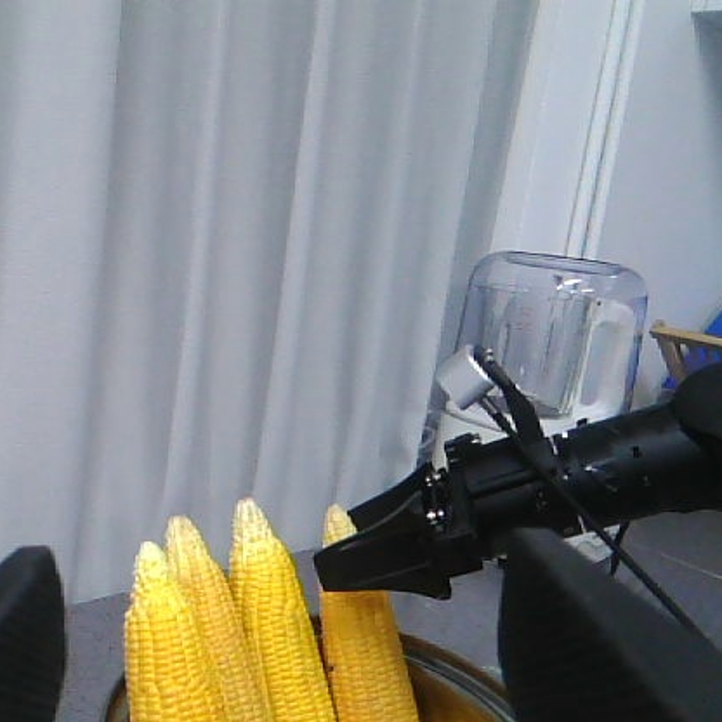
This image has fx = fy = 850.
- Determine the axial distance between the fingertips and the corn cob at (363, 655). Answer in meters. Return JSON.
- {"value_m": 0.296}
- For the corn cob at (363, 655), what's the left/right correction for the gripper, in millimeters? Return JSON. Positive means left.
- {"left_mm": -55}
